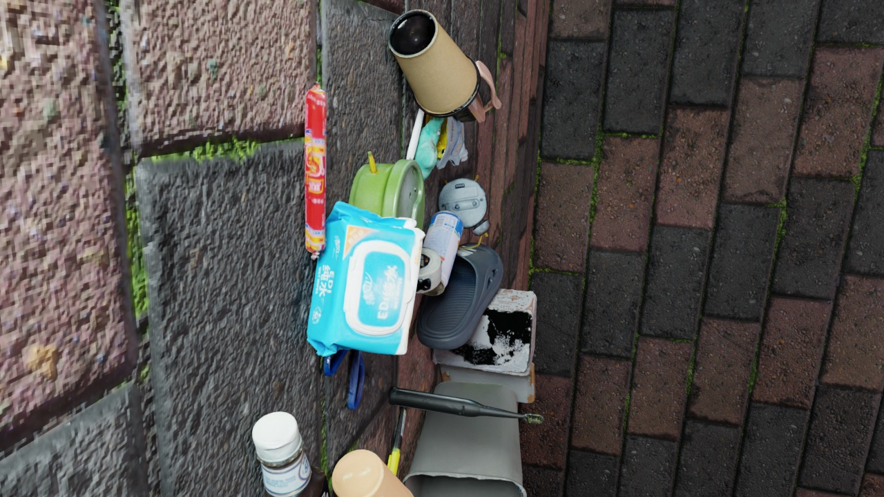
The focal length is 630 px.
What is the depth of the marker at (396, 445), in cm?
92.0
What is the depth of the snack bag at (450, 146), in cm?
99.8
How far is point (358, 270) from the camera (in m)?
0.562
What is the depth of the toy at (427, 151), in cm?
86.9
